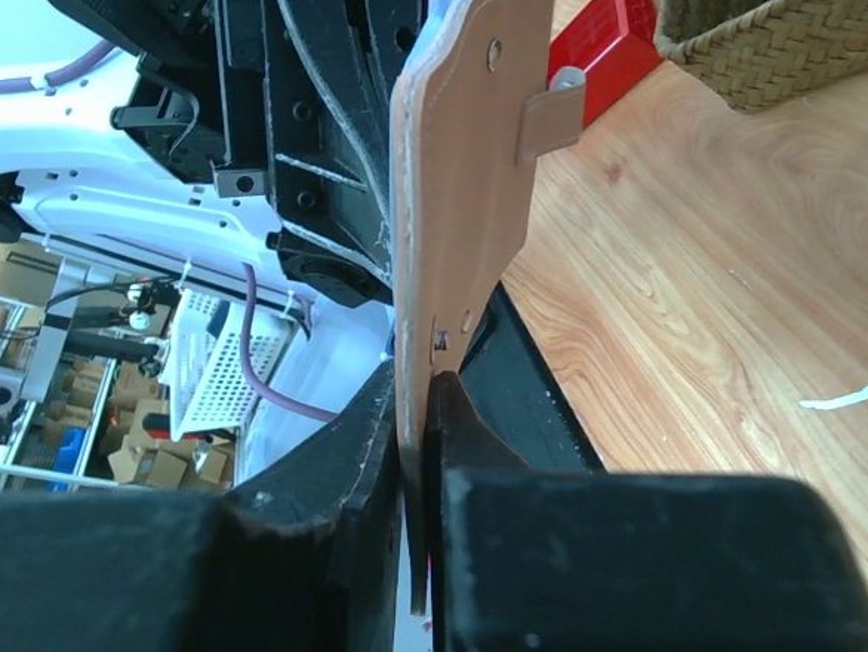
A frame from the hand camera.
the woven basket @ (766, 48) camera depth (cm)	27.2
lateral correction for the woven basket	right
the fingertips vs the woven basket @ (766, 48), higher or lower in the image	lower
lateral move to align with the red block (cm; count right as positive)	11.0
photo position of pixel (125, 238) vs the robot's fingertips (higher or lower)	higher
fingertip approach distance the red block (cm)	29.1
